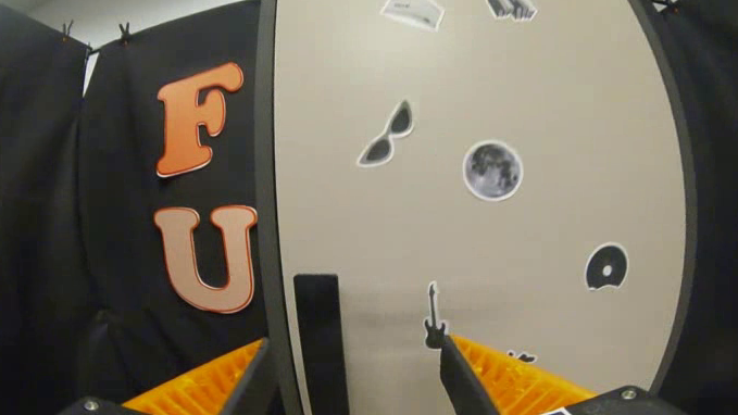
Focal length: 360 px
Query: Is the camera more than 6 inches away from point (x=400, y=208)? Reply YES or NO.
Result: YES
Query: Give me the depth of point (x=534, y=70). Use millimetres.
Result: Around 252 millimetres
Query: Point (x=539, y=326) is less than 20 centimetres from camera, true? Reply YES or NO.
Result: NO
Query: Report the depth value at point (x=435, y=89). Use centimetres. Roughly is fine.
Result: Around 26 centimetres
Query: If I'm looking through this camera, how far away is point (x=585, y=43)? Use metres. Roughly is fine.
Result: Around 0.25 metres
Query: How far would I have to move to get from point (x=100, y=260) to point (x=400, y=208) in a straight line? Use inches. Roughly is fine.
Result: Around 42 inches
